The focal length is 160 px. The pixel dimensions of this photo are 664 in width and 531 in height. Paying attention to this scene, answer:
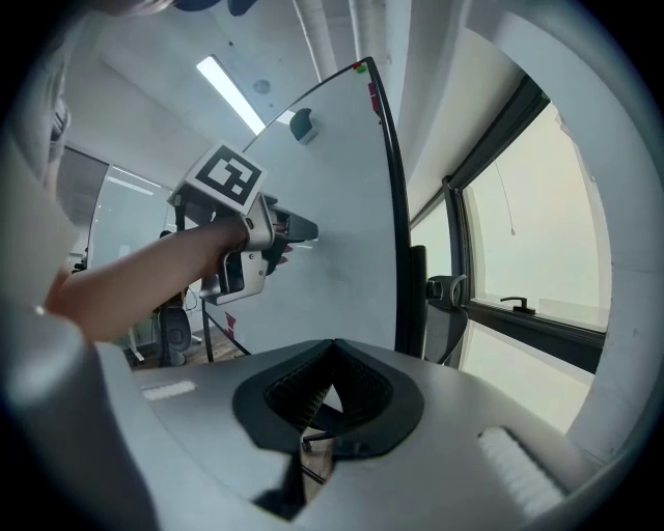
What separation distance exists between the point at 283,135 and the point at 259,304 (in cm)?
52.4

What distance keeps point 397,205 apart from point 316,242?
0.157m

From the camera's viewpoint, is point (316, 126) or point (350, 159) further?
point (316, 126)

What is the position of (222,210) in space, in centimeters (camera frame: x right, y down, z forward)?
(-10.7, -5.1, 12.7)

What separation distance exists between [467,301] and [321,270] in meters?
1.036

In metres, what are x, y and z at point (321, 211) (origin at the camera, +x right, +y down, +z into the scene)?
(-0.025, -0.100, 0.294)

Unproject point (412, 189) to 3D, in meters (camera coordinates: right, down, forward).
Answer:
(0.556, -0.523, 0.985)

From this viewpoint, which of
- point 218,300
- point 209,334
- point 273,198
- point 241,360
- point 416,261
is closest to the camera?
point 241,360

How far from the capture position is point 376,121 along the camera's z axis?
23.1 centimetres

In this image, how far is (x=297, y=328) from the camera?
31.7 cm

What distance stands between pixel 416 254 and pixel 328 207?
0.177m

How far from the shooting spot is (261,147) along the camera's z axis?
486 mm

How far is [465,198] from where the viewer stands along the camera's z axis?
81.4 cm

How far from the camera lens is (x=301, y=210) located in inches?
12.86

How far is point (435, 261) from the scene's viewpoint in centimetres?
124.0

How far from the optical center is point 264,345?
1.292 feet

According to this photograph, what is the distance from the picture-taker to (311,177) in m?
0.315

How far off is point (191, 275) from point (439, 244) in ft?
4.738

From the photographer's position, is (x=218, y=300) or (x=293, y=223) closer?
(x=218, y=300)

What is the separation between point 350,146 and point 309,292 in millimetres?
297

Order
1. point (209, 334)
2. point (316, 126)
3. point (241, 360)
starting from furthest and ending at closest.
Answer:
1. point (209, 334)
2. point (316, 126)
3. point (241, 360)

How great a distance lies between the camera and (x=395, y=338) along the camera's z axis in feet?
0.653

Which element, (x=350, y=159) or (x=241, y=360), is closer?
(x=241, y=360)
